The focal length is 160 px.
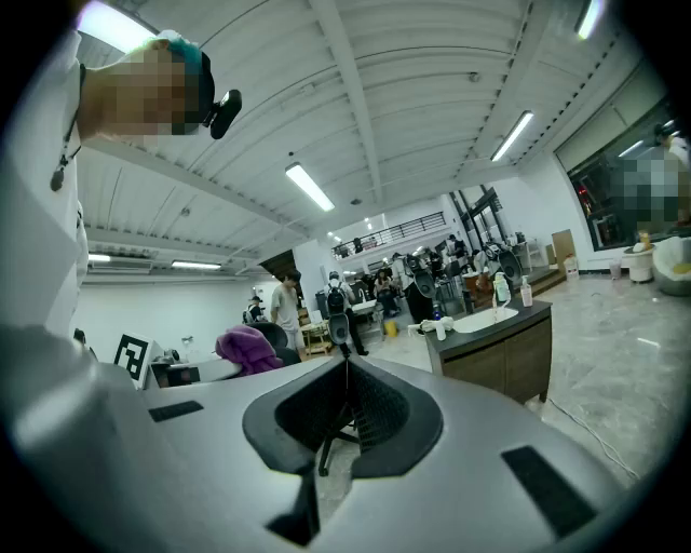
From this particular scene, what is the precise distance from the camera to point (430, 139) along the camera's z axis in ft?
5.881

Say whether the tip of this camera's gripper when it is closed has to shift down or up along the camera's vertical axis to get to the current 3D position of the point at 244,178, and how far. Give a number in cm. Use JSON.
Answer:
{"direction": "up", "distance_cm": 128.6}

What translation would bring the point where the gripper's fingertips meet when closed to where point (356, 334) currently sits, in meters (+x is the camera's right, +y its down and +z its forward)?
(0.209, 0.942, 2.531)

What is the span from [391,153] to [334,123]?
41.21 inches

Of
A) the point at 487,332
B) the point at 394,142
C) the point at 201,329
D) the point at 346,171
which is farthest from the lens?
the point at 201,329

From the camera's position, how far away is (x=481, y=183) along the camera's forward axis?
9.141 ft

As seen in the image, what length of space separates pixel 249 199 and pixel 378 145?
6.567 ft

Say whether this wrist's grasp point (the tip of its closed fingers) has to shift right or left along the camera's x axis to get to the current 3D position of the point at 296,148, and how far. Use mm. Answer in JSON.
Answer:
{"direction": "left", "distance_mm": 547}

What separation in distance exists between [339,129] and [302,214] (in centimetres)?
190.7

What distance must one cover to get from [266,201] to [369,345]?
3.151 m

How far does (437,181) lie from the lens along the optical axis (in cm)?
303.3

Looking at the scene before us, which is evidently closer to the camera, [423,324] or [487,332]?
[487,332]

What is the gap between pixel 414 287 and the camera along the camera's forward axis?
8.309 ft

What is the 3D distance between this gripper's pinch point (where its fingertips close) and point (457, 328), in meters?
1.085

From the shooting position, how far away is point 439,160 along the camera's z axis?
230.1 cm

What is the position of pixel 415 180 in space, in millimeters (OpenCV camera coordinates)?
(1411, -1888, 2860)

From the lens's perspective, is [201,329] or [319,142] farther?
[201,329]

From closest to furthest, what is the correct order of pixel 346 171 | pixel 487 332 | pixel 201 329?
pixel 487 332
pixel 346 171
pixel 201 329

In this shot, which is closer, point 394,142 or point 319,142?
point 319,142

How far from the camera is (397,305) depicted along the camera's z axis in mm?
3783

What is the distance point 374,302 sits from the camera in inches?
129.63

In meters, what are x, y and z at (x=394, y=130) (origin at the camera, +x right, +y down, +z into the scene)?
(0.616, -1.791, 1.577)

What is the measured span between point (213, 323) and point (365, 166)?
16.013 ft

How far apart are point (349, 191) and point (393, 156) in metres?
0.994

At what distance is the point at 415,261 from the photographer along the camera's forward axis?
8.336 ft

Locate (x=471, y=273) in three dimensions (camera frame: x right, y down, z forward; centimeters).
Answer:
(246.7, -2.3, 271.8)

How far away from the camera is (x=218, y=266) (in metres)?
3.219
